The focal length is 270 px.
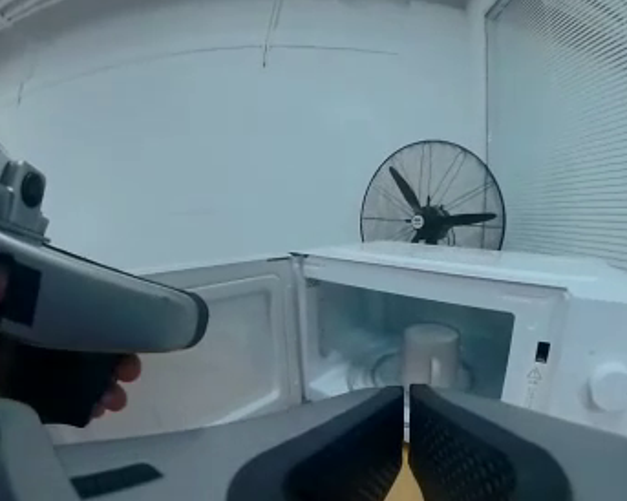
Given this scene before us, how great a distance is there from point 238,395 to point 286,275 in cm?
17.4

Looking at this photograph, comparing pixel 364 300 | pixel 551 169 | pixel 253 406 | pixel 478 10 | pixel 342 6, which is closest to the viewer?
pixel 253 406

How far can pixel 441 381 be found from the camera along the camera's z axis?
12.76 inches

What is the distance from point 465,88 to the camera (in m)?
1.45

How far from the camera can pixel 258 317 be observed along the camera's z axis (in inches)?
14.56

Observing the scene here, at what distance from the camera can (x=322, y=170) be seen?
1.64 meters

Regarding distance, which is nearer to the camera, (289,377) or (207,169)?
(289,377)

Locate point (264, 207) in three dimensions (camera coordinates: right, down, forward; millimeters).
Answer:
(-299, -254, 1708)

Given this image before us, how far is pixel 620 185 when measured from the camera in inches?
17.92

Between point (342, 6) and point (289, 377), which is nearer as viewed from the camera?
point (289, 377)

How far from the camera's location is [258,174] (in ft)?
5.57

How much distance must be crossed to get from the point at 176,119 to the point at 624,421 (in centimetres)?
223.4

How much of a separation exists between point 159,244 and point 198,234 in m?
0.29

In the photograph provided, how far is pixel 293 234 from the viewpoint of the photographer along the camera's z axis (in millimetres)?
1695

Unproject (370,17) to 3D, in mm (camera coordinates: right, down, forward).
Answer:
(269, -1574, 1529)

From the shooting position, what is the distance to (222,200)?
68.50 inches

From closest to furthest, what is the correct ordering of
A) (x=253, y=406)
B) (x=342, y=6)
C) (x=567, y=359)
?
(x=567, y=359) < (x=253, y=406) < (x=342, y=6)

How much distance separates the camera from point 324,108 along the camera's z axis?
63.54 inches

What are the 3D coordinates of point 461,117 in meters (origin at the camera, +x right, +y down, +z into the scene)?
(0.885, -0.862, 1.468)

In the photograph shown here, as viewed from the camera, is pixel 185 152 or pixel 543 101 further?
pixel 185 152

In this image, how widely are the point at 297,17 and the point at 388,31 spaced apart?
62.1 cm

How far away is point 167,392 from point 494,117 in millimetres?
1701

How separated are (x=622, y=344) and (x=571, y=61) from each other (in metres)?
1.13
